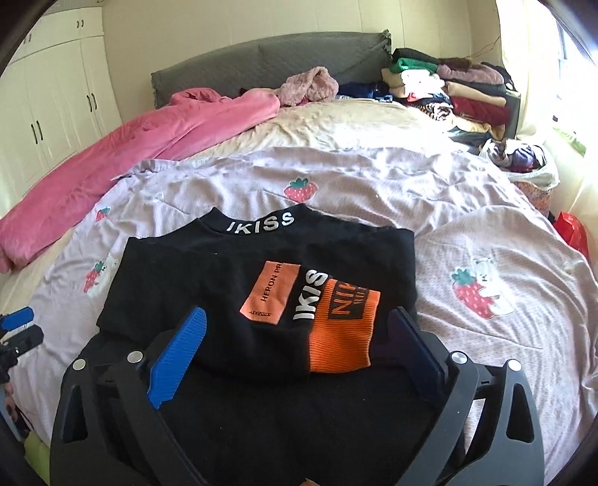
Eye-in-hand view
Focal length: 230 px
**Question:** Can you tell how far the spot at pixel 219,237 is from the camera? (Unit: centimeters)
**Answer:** 29.9 cm

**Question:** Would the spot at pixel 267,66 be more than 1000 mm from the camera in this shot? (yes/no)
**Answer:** Yes

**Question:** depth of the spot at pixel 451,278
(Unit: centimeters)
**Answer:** 21.4 cm

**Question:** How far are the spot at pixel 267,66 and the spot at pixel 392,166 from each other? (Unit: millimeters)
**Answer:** 1673 mm

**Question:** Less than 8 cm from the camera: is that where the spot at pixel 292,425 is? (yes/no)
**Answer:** No

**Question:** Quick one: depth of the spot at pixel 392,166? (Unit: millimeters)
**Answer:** 421 mm

